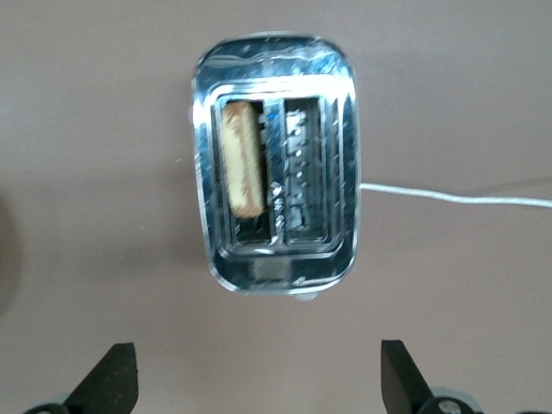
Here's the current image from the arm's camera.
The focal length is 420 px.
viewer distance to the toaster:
401mm
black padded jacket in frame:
no
